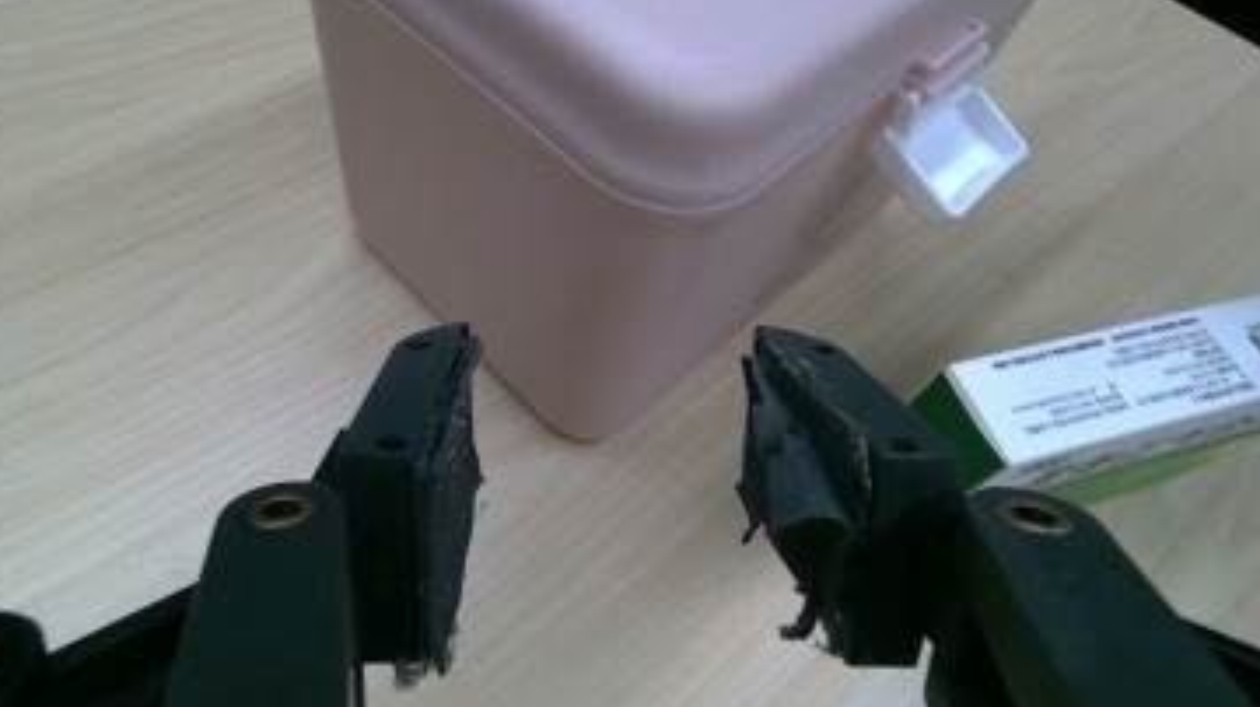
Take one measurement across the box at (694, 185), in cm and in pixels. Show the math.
Actual size ≈ 20.5 cm
Edge pixels: (348, 185), (992, 185)
Apparent size = 992 - 348 = 644 px
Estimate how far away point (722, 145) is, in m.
0.155
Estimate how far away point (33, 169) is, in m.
0.313
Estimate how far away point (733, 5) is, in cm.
15.9
